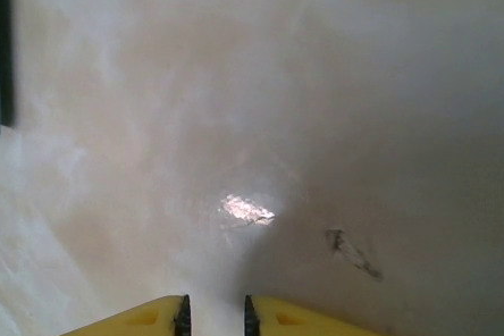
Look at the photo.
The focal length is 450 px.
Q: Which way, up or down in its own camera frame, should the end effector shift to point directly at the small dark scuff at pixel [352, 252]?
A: up
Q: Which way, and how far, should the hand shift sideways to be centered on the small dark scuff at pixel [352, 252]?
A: right by 24 mm
